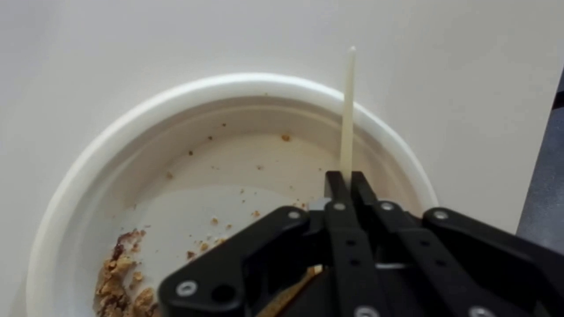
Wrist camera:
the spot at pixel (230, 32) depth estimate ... 0.18 m
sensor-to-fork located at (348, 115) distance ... 0.17 m
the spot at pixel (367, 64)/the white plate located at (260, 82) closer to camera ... the white plate located at (260, 82)
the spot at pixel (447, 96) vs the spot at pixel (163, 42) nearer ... the spot at pixel (163, 42)
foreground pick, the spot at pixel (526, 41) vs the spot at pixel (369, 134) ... the spot at pixel (369, 134)
